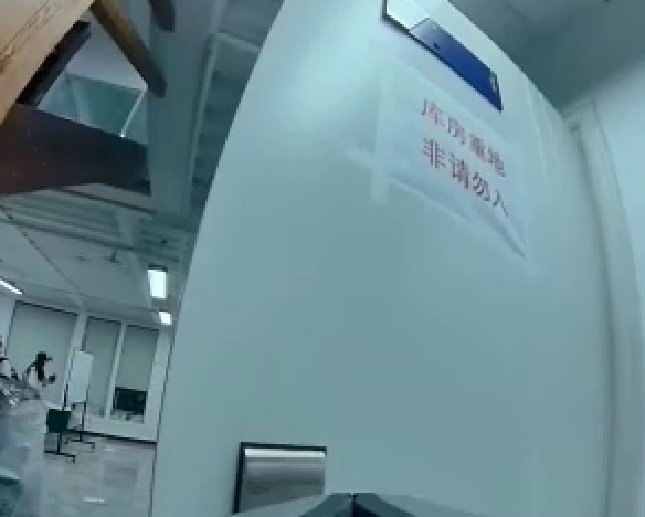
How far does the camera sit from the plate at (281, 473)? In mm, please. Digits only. 215
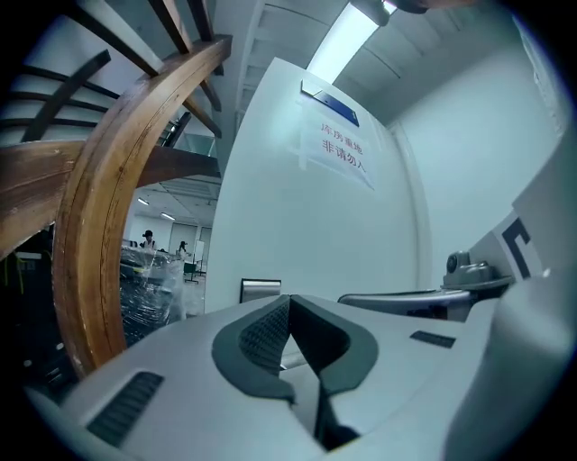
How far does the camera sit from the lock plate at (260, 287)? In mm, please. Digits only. 224
